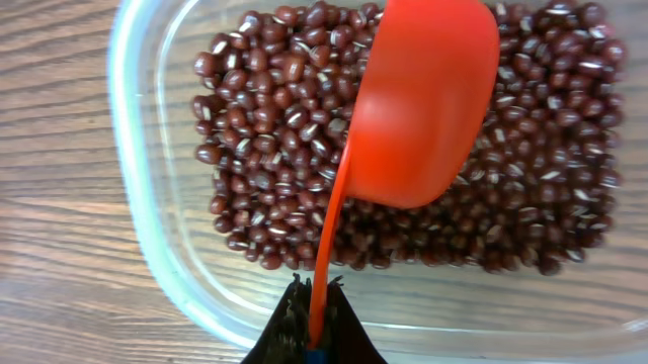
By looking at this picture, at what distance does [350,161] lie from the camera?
0.092m

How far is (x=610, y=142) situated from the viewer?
10.7 centimetres

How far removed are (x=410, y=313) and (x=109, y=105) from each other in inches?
7.43

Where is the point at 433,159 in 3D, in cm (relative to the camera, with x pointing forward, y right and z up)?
(9.1, 3.1, 0.6)

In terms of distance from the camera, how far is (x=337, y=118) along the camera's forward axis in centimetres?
11.5

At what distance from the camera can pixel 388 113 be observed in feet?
0.287

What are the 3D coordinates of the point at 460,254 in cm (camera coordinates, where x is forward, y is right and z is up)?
(11.8, 5.0, -2.7)

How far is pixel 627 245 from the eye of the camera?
0.142m

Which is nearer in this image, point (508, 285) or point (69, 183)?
point (508, 285)

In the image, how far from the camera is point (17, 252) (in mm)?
204

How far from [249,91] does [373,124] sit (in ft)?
0.183

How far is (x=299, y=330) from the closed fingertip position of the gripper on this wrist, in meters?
0.029

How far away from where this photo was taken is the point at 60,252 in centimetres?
19.8

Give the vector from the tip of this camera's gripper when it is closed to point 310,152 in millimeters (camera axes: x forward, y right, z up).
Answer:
(22, -4, 45)

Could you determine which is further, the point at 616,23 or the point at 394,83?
the point at 616,23

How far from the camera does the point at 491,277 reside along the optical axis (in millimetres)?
156

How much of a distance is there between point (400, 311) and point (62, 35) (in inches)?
8.71

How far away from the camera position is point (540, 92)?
112 millimetres

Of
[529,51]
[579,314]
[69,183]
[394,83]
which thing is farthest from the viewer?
[69,183]

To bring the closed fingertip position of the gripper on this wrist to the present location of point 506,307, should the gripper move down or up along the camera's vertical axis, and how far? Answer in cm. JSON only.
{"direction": "down", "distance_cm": 2.7}

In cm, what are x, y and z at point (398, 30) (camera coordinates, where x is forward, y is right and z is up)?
(8.9, 2.1, 4.1)

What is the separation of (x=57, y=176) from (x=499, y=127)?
8.85 inches

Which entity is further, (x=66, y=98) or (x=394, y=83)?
(x=66, y=98)

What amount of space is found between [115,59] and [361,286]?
6.55 inches

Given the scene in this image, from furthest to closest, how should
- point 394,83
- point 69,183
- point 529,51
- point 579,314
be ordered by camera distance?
point 69,183 > point 579,314 > point 529,51 > point 394,83

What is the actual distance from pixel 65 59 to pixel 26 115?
4.2 centimetres

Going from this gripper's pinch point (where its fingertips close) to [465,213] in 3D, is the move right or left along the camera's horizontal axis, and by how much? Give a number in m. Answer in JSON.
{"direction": "right", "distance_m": 0.052}
